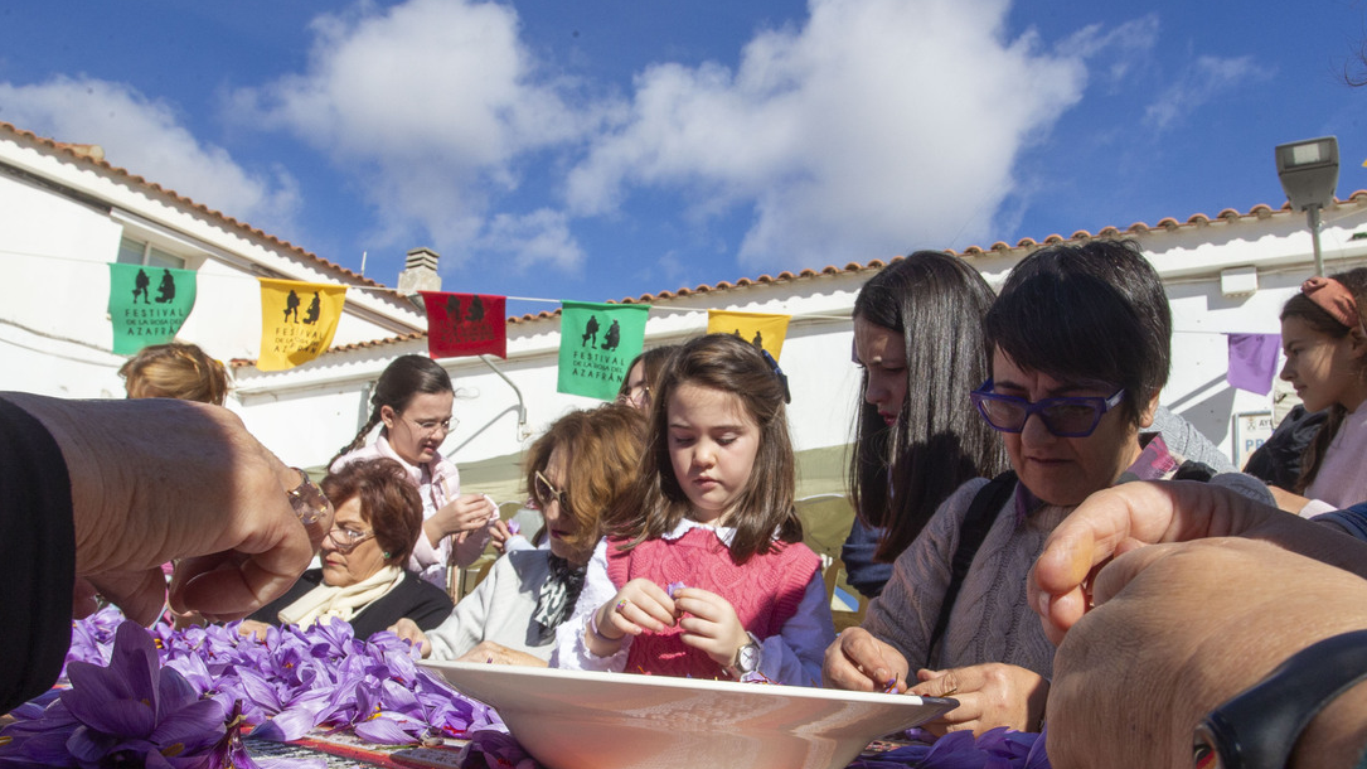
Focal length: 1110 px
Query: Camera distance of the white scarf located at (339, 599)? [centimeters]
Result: 183.1
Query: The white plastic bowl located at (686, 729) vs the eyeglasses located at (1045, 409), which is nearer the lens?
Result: white plastic bowl
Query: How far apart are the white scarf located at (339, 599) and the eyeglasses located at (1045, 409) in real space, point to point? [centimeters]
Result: 119.8
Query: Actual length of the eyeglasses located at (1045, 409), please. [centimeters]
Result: 13.1
